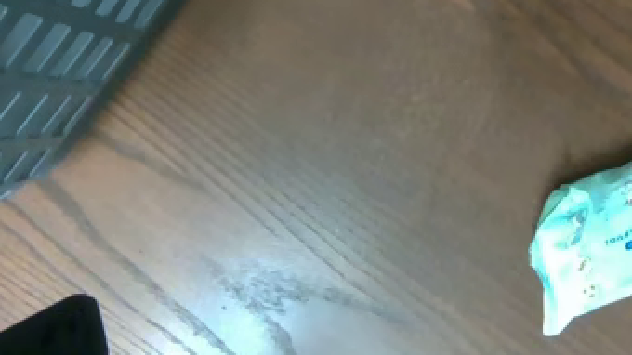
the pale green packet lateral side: right
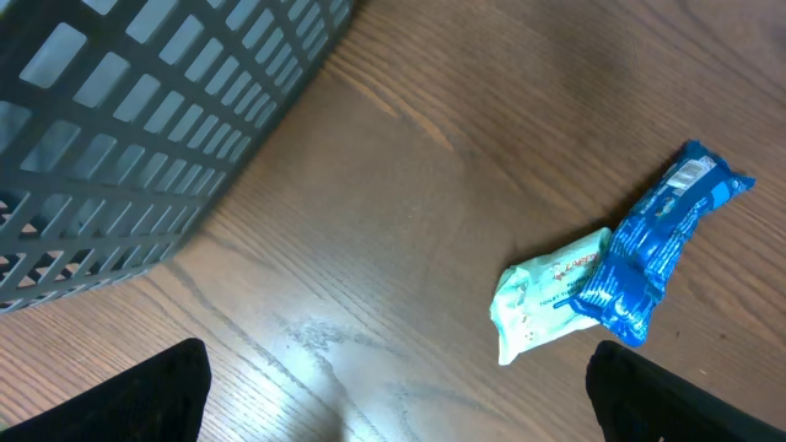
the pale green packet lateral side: right
